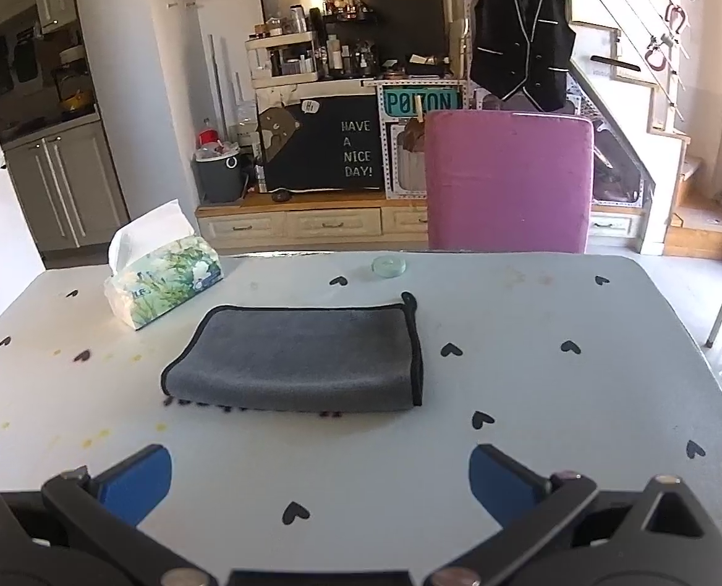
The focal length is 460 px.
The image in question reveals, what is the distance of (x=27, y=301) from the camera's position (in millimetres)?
732

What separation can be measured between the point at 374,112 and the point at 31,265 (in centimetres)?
157.6

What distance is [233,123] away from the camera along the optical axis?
2.466 m

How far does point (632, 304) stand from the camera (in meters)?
0.603

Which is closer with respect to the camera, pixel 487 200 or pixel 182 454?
pixel 182 454

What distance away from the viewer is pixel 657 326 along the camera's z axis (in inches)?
21.95

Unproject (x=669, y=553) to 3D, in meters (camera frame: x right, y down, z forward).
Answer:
(0.049, 0.038, 0.051)

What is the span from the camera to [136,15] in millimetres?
1718

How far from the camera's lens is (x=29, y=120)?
7.628 feet

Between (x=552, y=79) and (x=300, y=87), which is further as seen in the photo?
(x=300, y=87)

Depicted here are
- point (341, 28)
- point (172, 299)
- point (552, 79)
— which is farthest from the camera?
point (341, 28)

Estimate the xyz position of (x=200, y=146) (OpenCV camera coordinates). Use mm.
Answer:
(-847, -806, 2292)

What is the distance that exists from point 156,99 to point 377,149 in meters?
1.120

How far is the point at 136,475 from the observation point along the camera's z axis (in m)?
0.097

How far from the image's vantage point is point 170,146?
211.7cm

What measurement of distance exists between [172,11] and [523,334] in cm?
230.8

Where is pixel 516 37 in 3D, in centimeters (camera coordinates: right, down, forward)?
(67.0, -108.7, 165.5)

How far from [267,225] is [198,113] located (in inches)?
30.12

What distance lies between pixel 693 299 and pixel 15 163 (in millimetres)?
3844

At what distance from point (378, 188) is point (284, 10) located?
43.38 inches

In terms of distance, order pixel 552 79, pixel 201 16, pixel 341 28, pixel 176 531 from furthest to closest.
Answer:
pixel 201 16, pixel 341 28, pixel 552 79, pixel 176 531

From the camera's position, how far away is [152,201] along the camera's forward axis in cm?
230.0

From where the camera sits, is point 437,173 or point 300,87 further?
point 300,87
